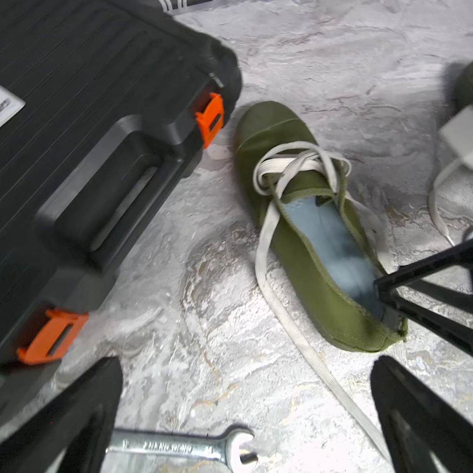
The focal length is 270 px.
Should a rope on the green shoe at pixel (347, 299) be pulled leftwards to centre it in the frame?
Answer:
yes
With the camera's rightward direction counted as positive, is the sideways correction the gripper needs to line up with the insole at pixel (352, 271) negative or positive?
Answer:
positive
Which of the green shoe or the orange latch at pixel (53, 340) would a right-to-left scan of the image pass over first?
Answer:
the green shoe
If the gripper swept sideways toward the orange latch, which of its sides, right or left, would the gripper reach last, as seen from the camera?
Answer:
left
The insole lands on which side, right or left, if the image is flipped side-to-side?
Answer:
left
